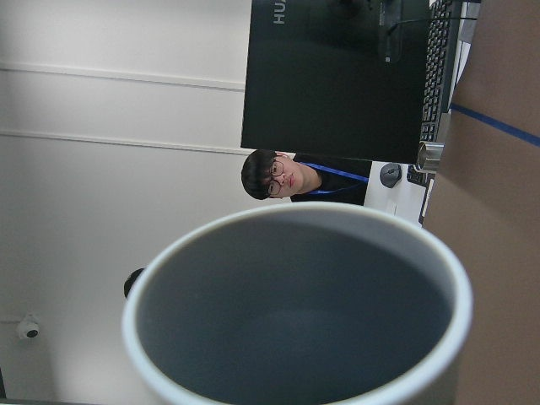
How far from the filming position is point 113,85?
2459 mm

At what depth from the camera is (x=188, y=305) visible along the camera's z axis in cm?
12.2

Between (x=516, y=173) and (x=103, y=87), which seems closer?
(x=516, y=173)

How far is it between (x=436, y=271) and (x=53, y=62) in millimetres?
2819

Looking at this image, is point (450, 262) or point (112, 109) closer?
point (450, 262)

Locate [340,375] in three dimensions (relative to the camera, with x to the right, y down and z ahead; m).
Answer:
(0.026, 0.066, 0.146)

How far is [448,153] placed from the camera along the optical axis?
2.142 feet

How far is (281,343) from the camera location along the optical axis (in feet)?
0.484

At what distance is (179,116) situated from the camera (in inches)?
100.07

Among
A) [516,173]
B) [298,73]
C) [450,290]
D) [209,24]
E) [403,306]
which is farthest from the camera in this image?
[209,24]

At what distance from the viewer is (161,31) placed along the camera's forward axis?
2.364m

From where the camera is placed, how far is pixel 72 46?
7.797 feet

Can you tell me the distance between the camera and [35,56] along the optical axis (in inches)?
94.04

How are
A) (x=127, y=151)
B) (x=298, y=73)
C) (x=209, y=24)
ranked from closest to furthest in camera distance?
1. (x=298, y=73)
2. (x=209, y=24)
3. (x=127, y=151)

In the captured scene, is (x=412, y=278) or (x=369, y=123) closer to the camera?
(x=412, y=278)

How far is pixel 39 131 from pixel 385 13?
2532mm

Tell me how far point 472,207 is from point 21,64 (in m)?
2.735

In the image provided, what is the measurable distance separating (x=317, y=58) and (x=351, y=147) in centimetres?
16.4

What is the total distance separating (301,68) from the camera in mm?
673

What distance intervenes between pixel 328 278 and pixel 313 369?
3.7 cm

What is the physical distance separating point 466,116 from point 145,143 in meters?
2.300

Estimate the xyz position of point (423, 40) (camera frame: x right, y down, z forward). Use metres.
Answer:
(0.272, -0.287, 0.693)

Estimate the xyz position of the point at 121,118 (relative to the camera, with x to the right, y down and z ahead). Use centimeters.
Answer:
(-97.2, -53.6, 252.9)
